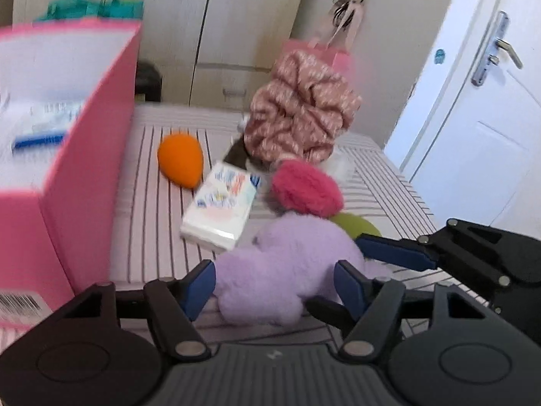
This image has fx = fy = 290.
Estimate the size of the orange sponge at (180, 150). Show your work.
Actual span: about 4.8 cm
Edge pixels: (178, 186), (182, 130)
Apparent span = sqrt((182 - 178)^2 + (186 - 130)^2) = 56 px
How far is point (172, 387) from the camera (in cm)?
4.6
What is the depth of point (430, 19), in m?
0.460
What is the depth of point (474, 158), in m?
0.736
